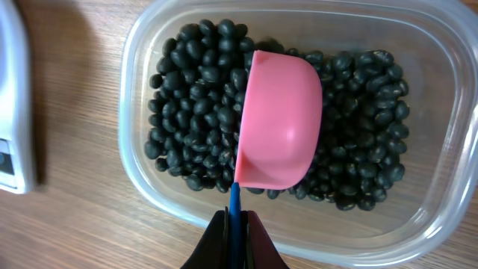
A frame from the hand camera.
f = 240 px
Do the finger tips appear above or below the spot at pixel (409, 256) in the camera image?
Above.
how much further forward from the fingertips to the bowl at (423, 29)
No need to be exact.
9 centimeters.
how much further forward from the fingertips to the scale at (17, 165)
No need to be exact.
13 centimeters.
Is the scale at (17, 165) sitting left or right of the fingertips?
Left.
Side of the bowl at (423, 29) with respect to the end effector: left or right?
Right.
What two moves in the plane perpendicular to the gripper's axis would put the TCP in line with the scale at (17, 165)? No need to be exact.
Left: 22 centimeters, down: 6 centimeters.
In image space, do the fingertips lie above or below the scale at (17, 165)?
Below.
